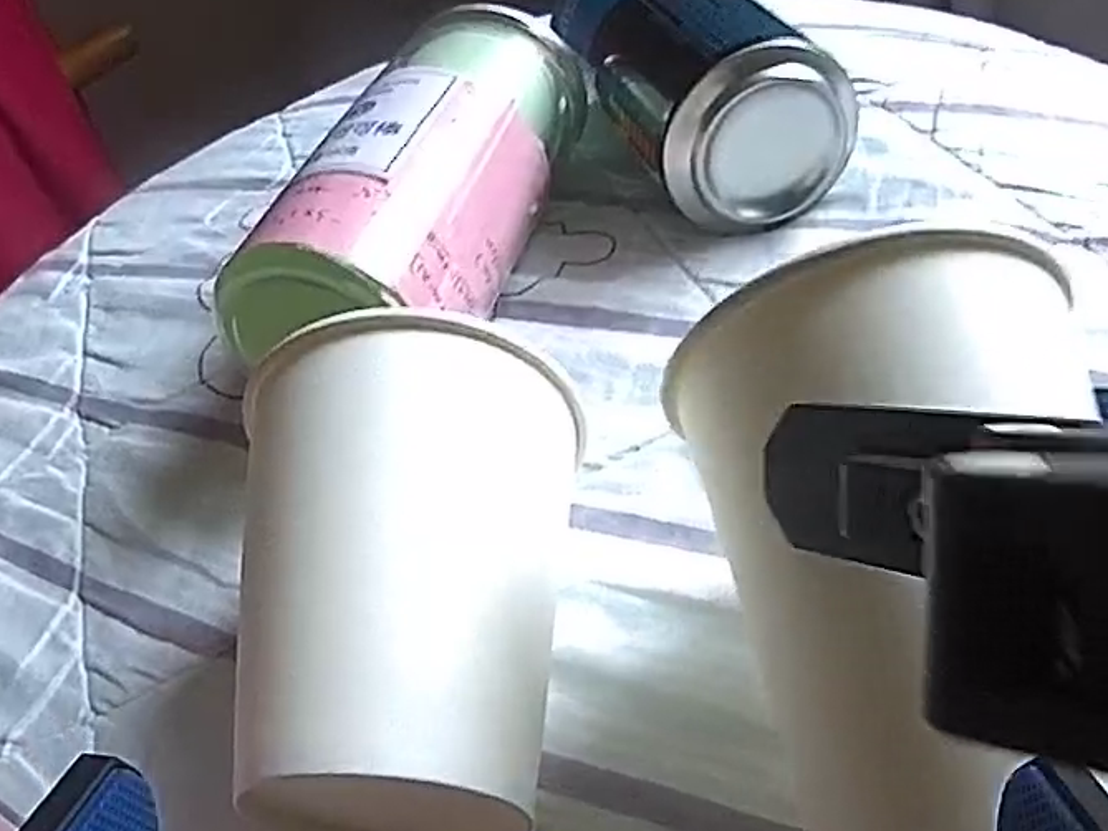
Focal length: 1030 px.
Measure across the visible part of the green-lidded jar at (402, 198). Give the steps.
True size ≈ 6.3 cm
Endpoints: (324, 138), (505, 278)
Apparent size = √((505 − 324)² + (278 − 138)²) = 229 px
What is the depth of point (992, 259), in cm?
13.7
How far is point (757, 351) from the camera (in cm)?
14.5
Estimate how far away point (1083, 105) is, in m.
0.31
